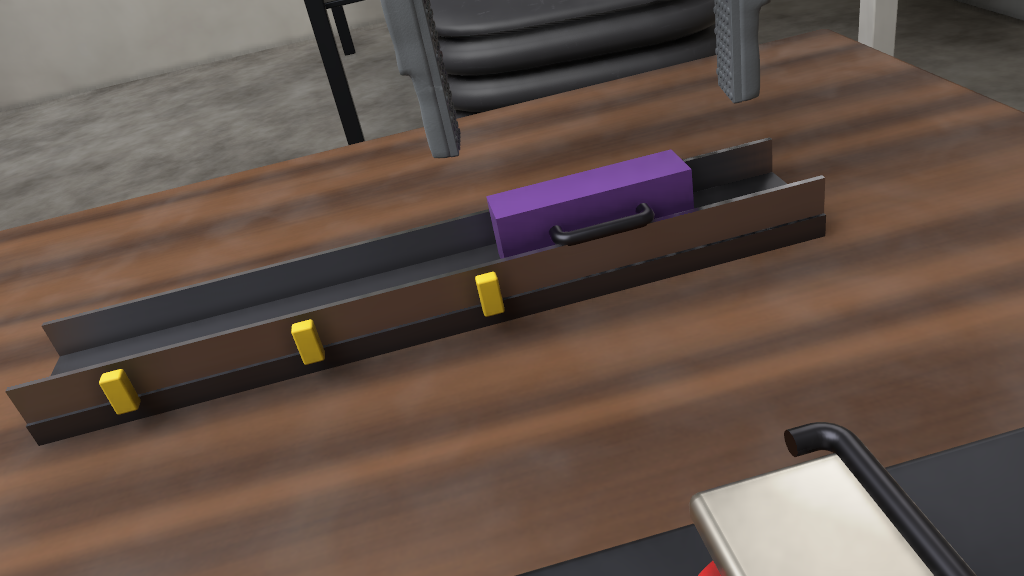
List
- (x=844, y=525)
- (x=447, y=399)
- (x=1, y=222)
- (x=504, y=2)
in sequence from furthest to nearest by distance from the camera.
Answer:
1. (x=1, y=222)
2. (x=504, y=2)
3. (x=447, y=399)
4. (x=844, y=525)

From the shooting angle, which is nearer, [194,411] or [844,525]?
[844,525]

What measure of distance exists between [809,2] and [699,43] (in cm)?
264.8

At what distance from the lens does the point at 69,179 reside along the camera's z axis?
2.799m

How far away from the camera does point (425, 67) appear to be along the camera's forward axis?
30.4 centimetres

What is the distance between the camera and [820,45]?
51.7cm

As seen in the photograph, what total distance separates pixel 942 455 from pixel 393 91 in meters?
2.933

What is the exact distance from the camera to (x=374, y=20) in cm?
393.5

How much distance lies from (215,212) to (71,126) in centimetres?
341.2

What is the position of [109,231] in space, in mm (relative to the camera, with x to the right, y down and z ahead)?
(-235, -33, 469)

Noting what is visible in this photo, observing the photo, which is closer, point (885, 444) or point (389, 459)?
point (885, 444)

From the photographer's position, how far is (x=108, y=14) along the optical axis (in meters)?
3.690

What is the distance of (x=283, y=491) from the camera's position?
0.261m

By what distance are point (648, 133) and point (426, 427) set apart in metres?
0.244

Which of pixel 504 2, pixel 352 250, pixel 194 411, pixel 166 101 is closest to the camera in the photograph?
pixel 194 411

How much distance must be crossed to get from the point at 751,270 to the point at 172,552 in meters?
0.230

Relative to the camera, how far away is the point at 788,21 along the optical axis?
111.94 inches

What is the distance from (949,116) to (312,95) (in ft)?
9.753

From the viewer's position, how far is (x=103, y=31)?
3.721 meters

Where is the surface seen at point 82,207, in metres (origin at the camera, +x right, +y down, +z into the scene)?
(-1.363, -0.255, 2.547)

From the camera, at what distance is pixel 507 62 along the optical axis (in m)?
0.654

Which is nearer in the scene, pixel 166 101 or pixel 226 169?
pixel 226 169

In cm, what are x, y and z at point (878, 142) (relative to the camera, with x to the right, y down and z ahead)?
(17.8, -7.1, 39.0)
